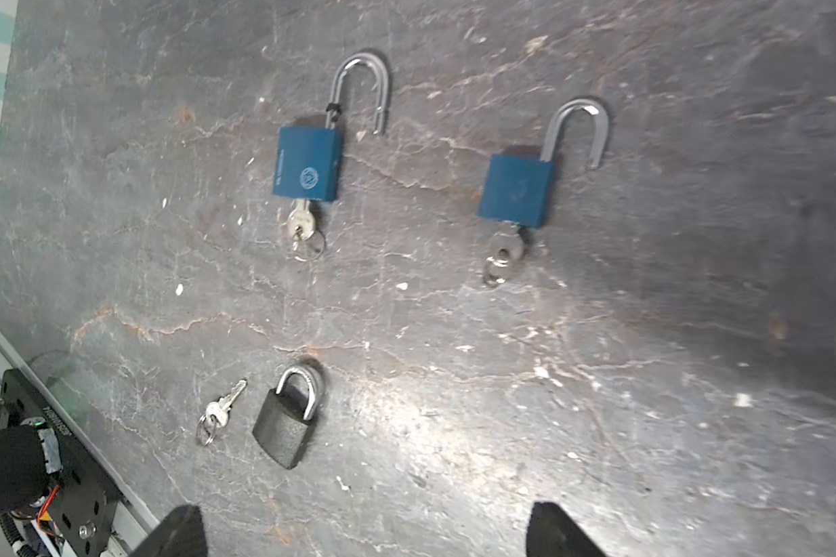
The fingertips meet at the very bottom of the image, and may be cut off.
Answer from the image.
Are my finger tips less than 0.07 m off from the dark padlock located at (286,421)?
No.

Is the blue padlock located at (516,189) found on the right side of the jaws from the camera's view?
Yes.

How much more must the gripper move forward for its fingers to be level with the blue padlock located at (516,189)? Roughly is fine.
That'd be 12 cm.

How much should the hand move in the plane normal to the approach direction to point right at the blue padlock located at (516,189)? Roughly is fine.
Go 6 cm to the right and 4 cm up.

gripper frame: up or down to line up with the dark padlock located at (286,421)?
The gripper should go down.

